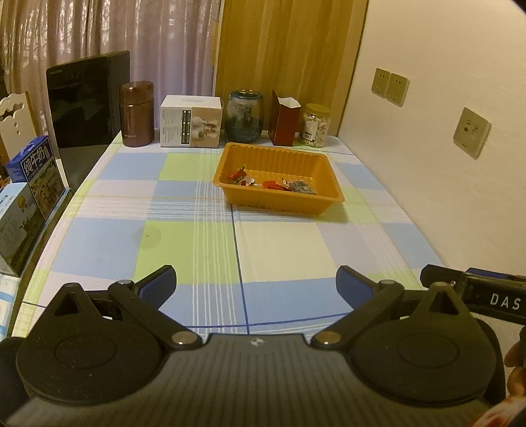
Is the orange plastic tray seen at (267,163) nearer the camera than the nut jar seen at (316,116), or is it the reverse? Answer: the orange plastic tray
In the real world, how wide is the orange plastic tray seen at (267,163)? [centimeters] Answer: ~27.8 centimeters
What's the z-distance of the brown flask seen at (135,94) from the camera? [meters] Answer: ~0.606 meters
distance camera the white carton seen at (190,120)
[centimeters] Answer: ~68.1 centimeters
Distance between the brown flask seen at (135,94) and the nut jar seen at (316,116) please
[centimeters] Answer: ~59.1 centimeters
